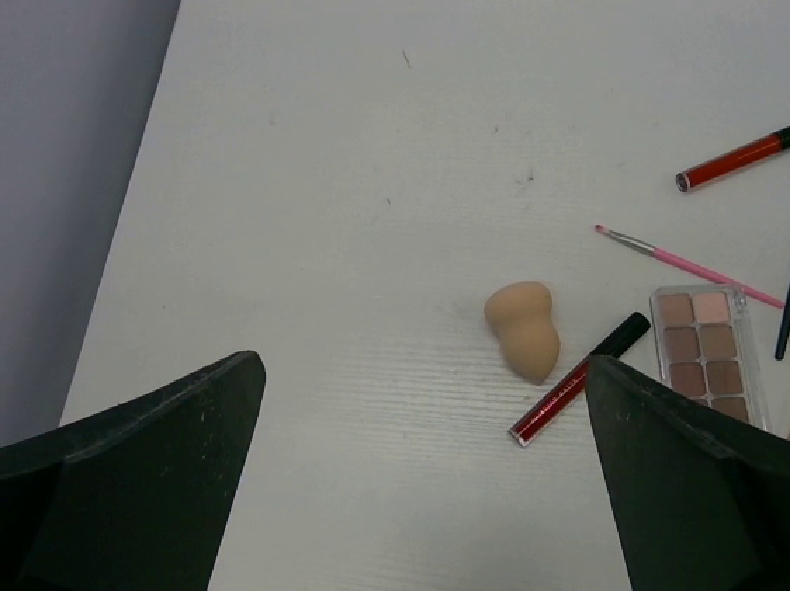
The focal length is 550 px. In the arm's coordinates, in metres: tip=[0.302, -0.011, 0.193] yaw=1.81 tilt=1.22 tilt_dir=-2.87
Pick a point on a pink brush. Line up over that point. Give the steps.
Pink brush: pixel (638, 244)
Where the gripper would land: (461, 434)
Error right in the picture ≈ 0.110 m
Error up in the picture ≈ 0.113 m
Picture right, in the arm's axes = (cos(yaw), sin(yaw)) = (cos(1.81), sin(1.81)) = (-0.237, 0.972)
Picture up, in the arm's axes = (-sin(yaw), cos(yaw)) = (-0.972, -0.237)
Move = error right × picture right + error up × picture up = 0.110 × (-0.237, 0.972) + 0.113 × (-0.972, -0.237) = (-0.136, 0.080) m
New position = tip + move = (0.302, -0.011) + (-0.136, 0.080) = (0.166, 0.069) m
Distance to move = √((-0.136)² + 0.080²) = 0.158 m
Lined up already (within 0.02 m)? 0.158 ≥ 0.02, so no
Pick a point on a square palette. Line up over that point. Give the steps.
Square palette: pixel (700, 322)
Where the gripper would land: (461, 434)
Error right in the picture ≈ 0.141 m
Error up in the picture ≈ 0.062 m
Picture right, in the arm's axes = (cos(yaw), sin(yaw)) = (cos(1.81), sin(1.81)) = (-0.237, 0.972)
Picture up, in the arm's axes = (-sin(yaw), cos(yaw)) = (-0.972, -0.237)
Move = error right × picture right + error up × picture up = 0.141 × (-0.237, 0.972) + 0.062 × (-0.972, -0.237) = (-0.094, 0.122) m
New position = tip + move = (0.302, -0.011) + (-0.094, 0.122) = (0.208, 0.111) m
Distance to move = √((-0.094)² + 0.122²) = 0.154 m
Lined up already (within 0.02 m)? 0.154 ≥ 0.02, so no
